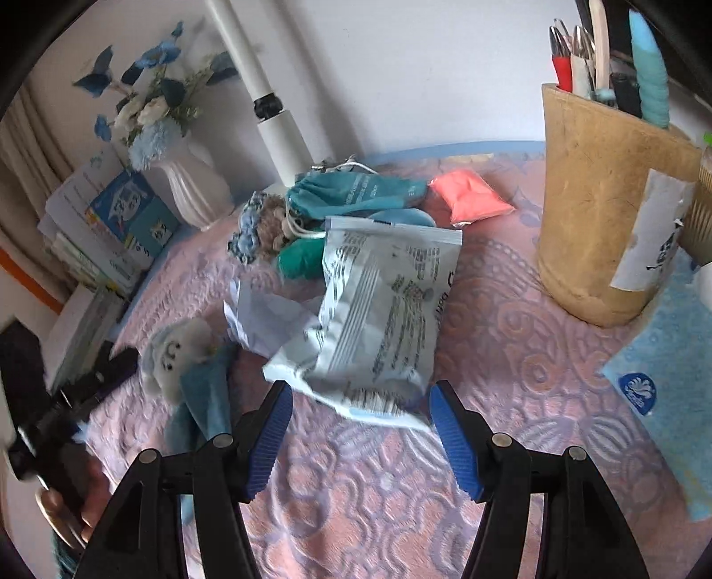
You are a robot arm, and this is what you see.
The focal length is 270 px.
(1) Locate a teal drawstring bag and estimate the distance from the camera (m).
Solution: (352, 192), 0.241 metres
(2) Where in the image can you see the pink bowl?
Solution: not in view
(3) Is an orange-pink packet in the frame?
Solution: yep
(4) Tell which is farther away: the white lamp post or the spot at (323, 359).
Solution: the white lamp post
